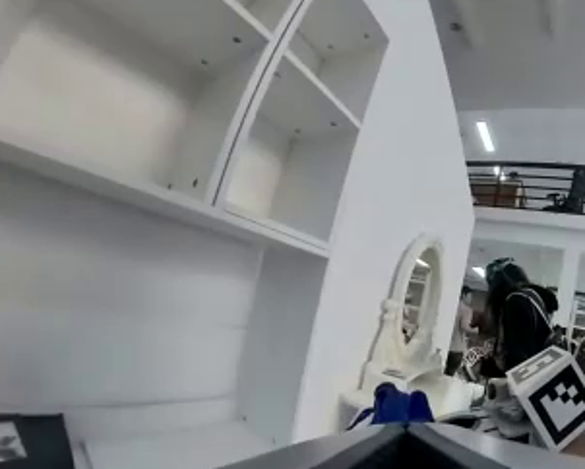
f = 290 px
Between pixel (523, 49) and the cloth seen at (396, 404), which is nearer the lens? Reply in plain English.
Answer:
That would be the cloth seen at (396, 404).
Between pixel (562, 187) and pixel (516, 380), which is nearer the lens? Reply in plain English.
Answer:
That would be pixel (516, 380).
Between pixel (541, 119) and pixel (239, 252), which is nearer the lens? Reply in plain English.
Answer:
That would be pixel (239, 252).
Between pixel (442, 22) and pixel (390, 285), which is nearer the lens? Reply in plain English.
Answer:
That would be pixel (390, 285).
